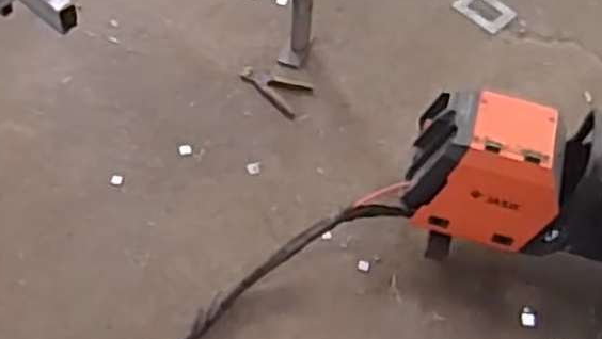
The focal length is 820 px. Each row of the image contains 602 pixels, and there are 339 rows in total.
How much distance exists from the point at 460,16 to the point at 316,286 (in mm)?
853

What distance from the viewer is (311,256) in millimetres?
1729

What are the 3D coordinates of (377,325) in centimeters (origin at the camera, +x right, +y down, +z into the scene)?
(15.5, 31.9, 166.7)

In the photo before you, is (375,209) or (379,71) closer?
(375,209)

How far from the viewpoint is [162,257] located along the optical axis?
5.534 ft

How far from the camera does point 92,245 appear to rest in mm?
1679

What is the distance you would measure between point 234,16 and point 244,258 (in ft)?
2.210

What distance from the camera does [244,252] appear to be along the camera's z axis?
67.13 inches

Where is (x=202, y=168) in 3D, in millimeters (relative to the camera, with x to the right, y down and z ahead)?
(-224, -1, 1836)

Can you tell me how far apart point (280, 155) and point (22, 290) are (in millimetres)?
634

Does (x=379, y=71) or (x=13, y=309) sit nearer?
(x=13, y=309)

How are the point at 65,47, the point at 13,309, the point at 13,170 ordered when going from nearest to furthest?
the point at 13,309 → the point at 13,170 → the point at 65,47

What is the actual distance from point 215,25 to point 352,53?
351 mm

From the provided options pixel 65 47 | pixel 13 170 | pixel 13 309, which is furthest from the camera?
pixel 65 47

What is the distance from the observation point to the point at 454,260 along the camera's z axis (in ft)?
5.640

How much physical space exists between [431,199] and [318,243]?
267 millimetres

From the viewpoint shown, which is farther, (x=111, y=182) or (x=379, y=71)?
(x=379, y=71)

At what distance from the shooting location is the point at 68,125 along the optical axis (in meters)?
1.878

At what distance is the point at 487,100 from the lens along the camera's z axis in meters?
1.569

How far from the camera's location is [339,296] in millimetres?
1691

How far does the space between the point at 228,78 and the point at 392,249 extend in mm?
571

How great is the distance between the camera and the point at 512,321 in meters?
1.693

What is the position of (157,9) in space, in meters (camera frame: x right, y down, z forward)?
(-0.364, -0.405, 2.058)
